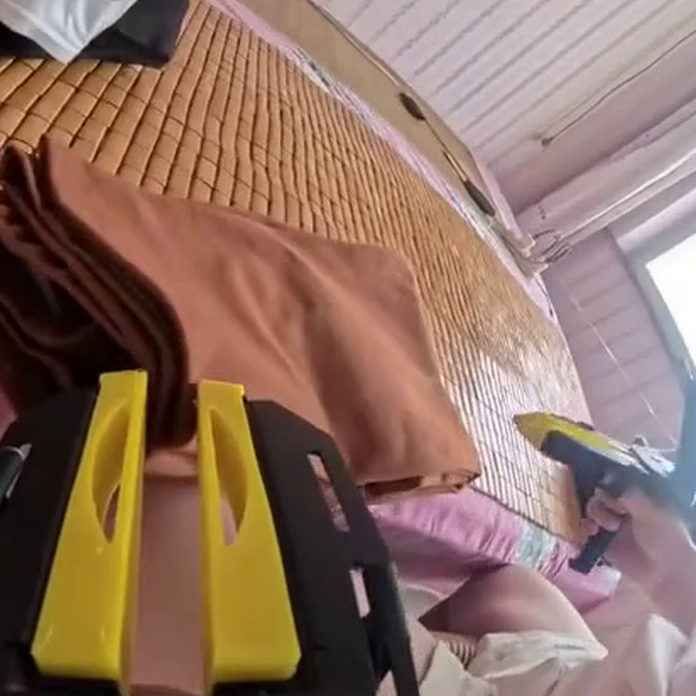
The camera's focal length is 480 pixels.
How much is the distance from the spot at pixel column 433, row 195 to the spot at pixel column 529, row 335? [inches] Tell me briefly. Close to 20 in.
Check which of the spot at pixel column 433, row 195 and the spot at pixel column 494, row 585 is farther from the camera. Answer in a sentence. The spot at pixel column 433, row 195 is the more distant one.
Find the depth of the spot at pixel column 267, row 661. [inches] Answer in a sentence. The camera is 2 in from the spot at pixel column 267, row 661.
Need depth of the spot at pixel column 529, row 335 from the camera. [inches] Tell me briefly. Close to 57 in.
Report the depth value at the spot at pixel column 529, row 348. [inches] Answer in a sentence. The depth is 54 in.
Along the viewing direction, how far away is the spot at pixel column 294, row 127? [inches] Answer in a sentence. It's roughly 32 in from the lens.
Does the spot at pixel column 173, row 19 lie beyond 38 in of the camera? No
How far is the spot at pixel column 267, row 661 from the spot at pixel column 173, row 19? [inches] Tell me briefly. approx 25 in
